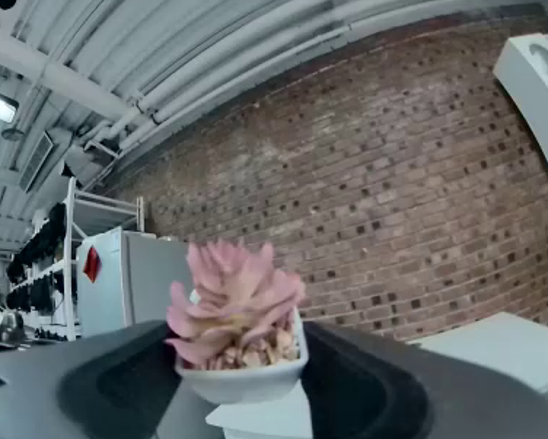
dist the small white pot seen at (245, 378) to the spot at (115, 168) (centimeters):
273.4
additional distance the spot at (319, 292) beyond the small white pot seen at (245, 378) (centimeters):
103.5
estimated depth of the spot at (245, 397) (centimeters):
8.4
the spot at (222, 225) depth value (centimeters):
139.2
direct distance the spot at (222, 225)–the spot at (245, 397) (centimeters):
134.8
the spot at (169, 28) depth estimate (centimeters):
118.8
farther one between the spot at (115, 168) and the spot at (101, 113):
spot at (115, 168)
